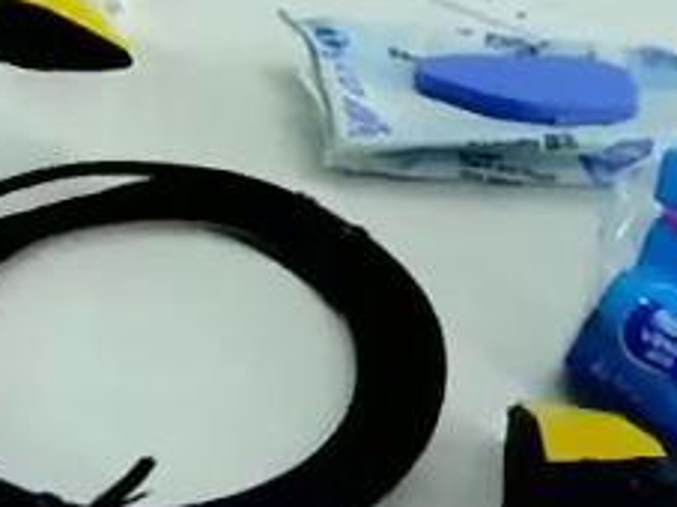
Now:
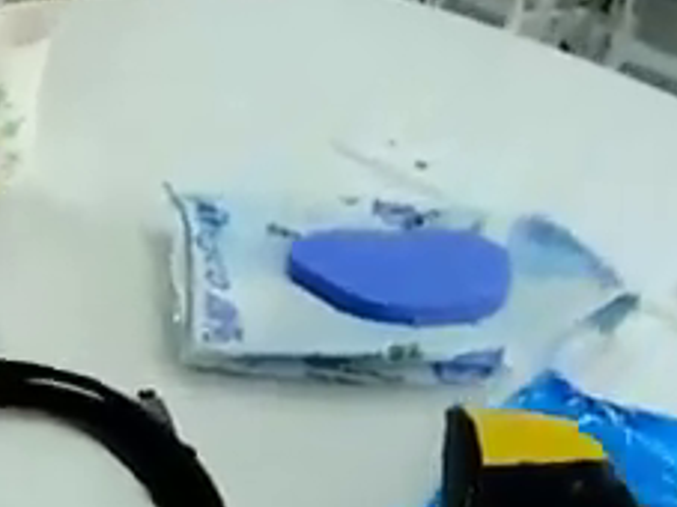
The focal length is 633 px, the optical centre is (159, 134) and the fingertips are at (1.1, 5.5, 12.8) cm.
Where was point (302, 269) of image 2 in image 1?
[435, 81]
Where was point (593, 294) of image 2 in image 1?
out of view
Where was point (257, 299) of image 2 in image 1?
[394, 107]
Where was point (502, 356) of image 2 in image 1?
[651, 148]
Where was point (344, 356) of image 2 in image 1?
[499, 146]
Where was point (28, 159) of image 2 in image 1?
[130, 11]
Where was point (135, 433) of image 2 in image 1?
[297, 228]
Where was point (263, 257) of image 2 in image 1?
[391, 76]
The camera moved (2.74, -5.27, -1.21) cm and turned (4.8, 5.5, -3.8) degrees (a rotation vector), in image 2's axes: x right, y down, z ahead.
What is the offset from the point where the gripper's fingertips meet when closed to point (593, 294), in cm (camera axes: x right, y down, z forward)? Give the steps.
In image 1: out of view, so can't triangulate
Depth ≈ 22.6 cm
Right of the camera ≈ 19.3 cm
Down from the camera ≈ 7.1 cm
From the fingertips = (right, down, depth) - fingertips = (19.3, 7.1, 22.6) - (1.1, 5.5, 12.8) = (18.2, 1.6, 9.8) cm
Is that point where the fingertips would close? no
